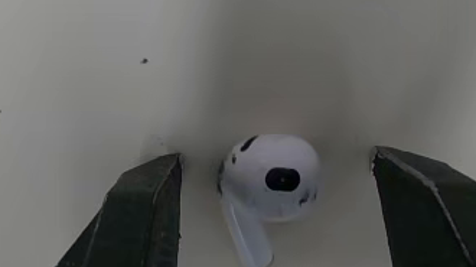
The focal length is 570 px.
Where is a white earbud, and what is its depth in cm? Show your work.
Pixel: (269, 175)
Edge pixels: (231, 235), (299, 138)
Apparent size = sqrt((299 - 231)^2 + (235 - 138)^2) = 118 px
True size: about 2.2 cm
Depth = focal length * true size / apparent size = 570 * 2.2 / 118 = 10.6 cm
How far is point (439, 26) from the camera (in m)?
0.096
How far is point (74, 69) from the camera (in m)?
0.095
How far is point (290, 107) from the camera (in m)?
0.099
